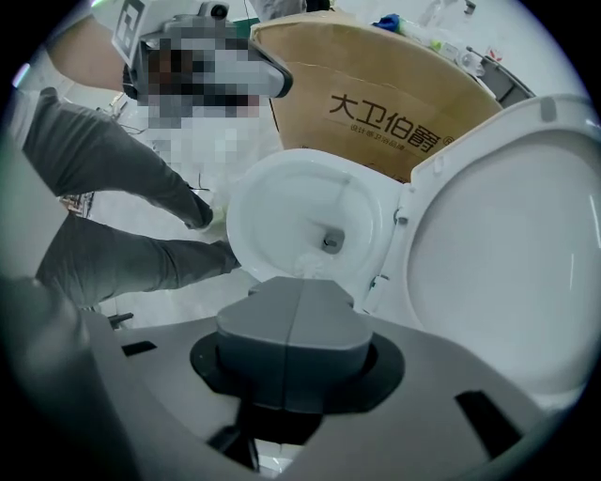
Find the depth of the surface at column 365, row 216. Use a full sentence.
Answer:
The distance from the camera to the surface at column 365, row 216 is 14.6 in.
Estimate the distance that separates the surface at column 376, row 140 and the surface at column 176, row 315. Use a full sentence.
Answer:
From the surface at column 376, row 140 to the surface at column 176, row 315 it is 56.5 in.
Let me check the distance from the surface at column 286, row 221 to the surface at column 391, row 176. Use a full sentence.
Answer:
Taking depth into account, the surface at column 286, row 221 and the surface at column 391, row 176 are 18.3 in apart.
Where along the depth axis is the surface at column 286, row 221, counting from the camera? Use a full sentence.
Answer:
The range from the camera to the surface at column 286, row 221 is 18.3 in.
